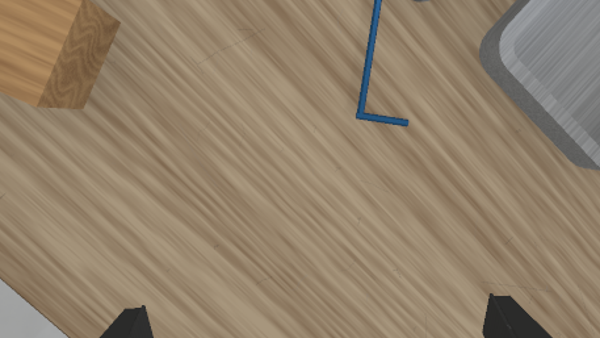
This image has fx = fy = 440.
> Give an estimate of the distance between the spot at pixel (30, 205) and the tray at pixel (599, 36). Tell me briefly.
About 30.1 cm apart.
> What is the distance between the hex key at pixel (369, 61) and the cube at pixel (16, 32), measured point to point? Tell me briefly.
Looks like 15.0 cm.
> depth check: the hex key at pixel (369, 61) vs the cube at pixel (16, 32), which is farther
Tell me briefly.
Looks like the hex key.
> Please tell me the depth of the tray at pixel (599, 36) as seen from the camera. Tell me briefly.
Looks like 22.8 cm.
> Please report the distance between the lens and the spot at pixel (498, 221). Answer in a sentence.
It's about 23.8 cm away.
